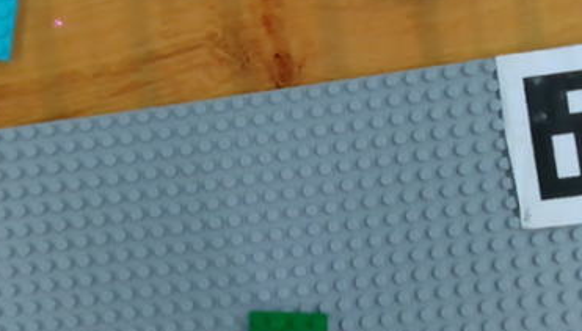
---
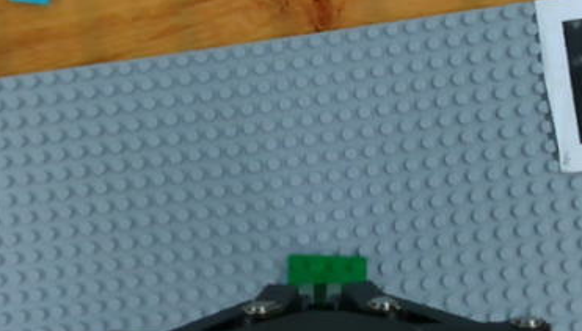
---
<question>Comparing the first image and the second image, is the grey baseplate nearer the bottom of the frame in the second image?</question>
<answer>No.</answer>
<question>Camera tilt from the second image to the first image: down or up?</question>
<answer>Up.</answer>
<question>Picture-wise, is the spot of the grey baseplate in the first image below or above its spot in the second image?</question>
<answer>Below.</answer>
